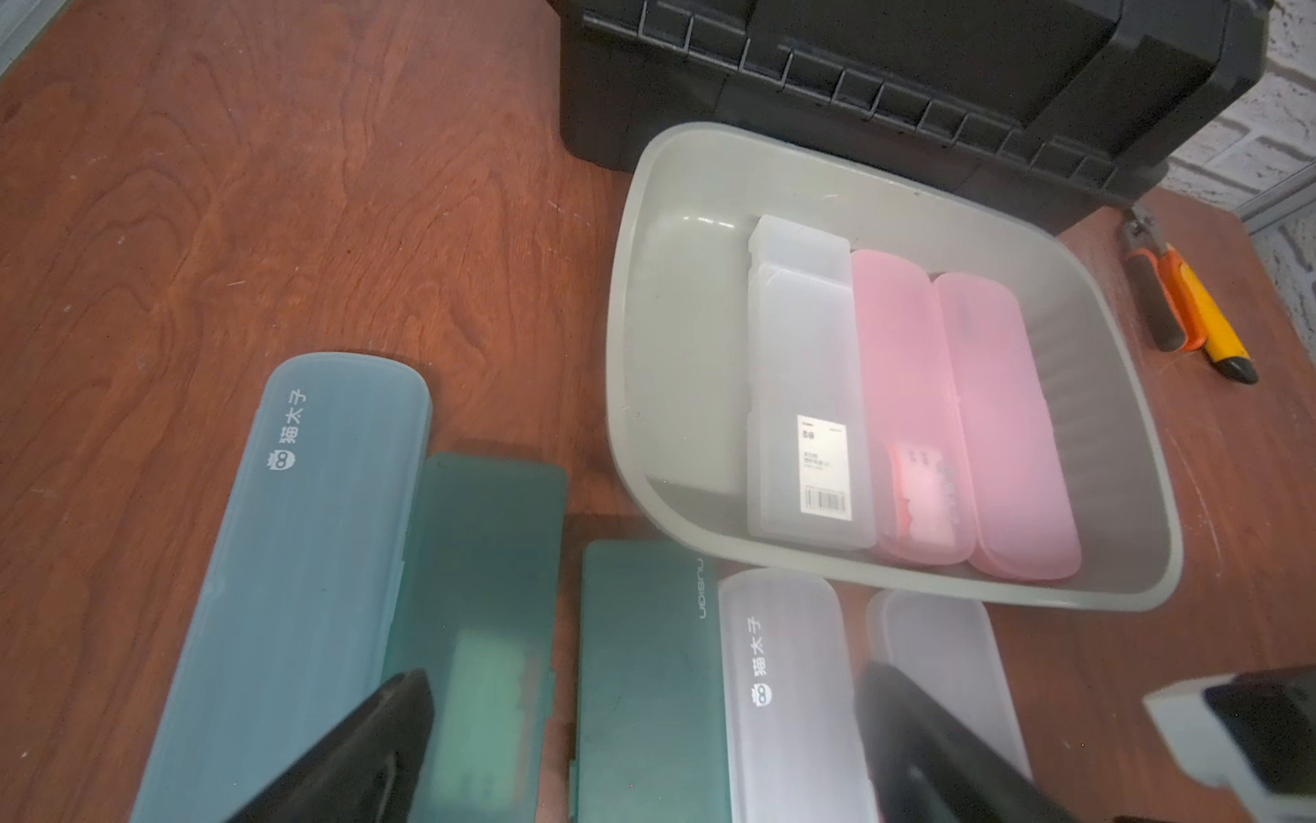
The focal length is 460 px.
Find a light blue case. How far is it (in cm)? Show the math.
Position in the image: (281, 664)
Edges: (207, 574), (388, 631)
Size in pixels = sqrt((388 - 207)^2 + (631 - 574)^2) = 190 px
True size ≈ 7.7 cm
Depth = focal length * true size / size in pixels = 460 * 7.7 / 190 = 18.6 cm
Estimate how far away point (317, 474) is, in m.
0.215
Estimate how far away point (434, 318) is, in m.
0.274
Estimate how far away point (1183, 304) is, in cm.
44.2
